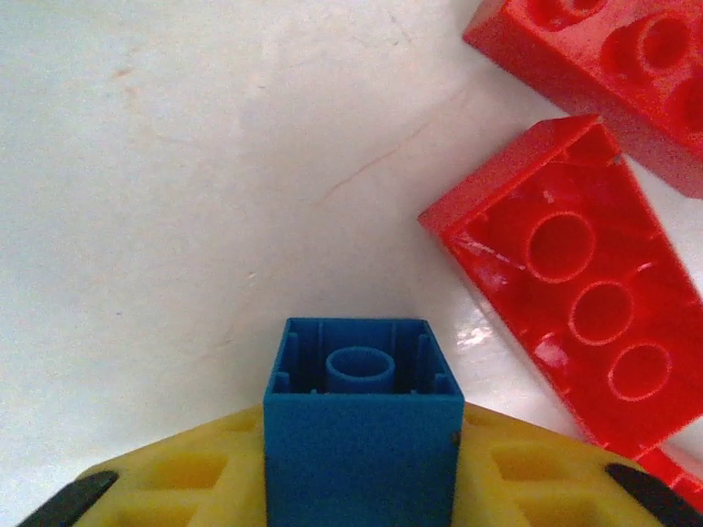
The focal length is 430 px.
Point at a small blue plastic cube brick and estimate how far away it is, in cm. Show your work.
Pixel: (365, 400)
Edges: (265, 422), (460, 422)
Apparent span = 460 - 265 = 195 px
Physical span: about 3.1 cm
Depth = focal length * physical span / apparent span = 430 * 3.1 / 195 = 6.8 cm
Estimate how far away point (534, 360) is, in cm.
7.9
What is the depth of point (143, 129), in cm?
8.3
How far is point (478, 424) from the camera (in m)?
0.081
